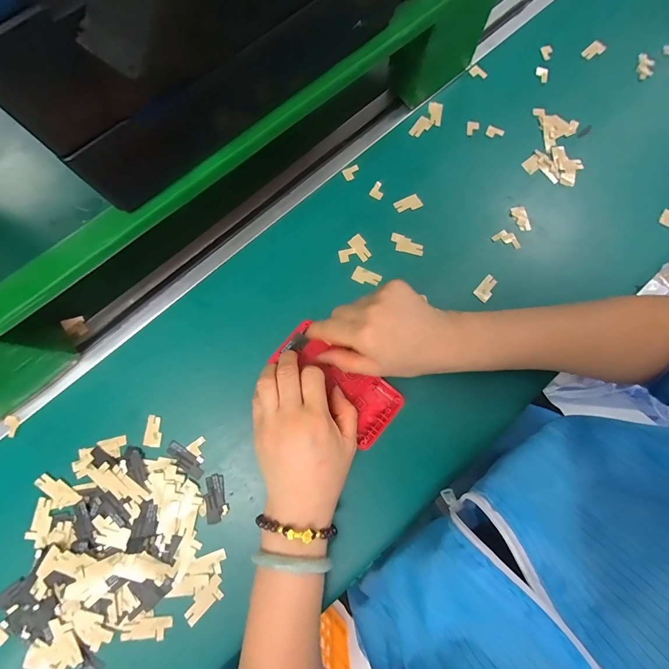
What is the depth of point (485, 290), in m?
0.341
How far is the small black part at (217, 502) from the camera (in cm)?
30.3
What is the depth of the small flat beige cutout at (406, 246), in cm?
35.1
